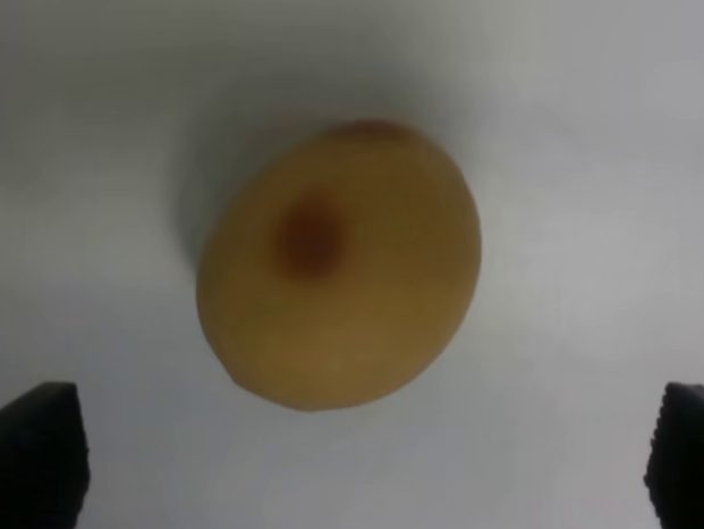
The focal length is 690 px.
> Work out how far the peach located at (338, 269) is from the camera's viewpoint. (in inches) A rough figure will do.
5 in
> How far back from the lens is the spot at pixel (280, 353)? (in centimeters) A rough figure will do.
14 cm
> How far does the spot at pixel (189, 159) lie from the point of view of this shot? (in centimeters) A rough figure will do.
19 cm
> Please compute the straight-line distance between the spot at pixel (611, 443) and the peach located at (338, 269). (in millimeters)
125 mm
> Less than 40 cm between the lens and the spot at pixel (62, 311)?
yes
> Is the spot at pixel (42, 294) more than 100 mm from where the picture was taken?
yes
